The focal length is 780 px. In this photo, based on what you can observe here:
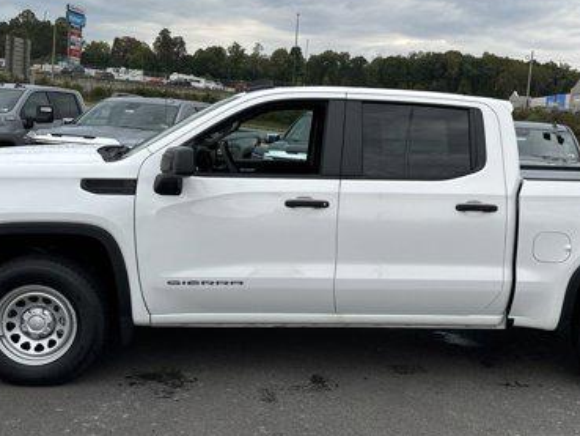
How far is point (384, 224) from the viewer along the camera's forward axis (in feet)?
15.6

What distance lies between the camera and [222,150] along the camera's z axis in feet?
18.3

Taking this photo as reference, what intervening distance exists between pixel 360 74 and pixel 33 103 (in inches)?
1828

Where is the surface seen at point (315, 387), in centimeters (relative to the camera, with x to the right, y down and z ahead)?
(16, 109, 502)

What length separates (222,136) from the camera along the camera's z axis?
530cm

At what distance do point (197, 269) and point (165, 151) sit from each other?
0.74m

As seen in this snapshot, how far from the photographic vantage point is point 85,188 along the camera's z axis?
4.76 meters

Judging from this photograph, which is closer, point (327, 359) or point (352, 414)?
point (352, 414)

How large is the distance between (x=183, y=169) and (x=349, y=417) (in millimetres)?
1729

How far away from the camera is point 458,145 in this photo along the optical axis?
4.92 metres

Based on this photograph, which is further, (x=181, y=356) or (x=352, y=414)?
(x=181, y=356)

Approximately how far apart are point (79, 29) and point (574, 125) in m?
24.7

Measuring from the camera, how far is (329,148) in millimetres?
4910

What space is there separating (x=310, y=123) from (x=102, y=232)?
5.10 feet

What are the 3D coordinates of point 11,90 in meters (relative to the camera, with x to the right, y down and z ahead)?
(-4.59, -2.12, 13.30)

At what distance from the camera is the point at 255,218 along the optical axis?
4.74 meters

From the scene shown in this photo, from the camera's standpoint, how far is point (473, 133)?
4.94 metres

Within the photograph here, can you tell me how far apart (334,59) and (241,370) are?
5003 cm

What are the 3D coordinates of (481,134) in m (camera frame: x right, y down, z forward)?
(1.23, -0.54, 4.94)

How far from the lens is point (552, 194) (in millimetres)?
4769

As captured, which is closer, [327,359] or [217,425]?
[217,425]
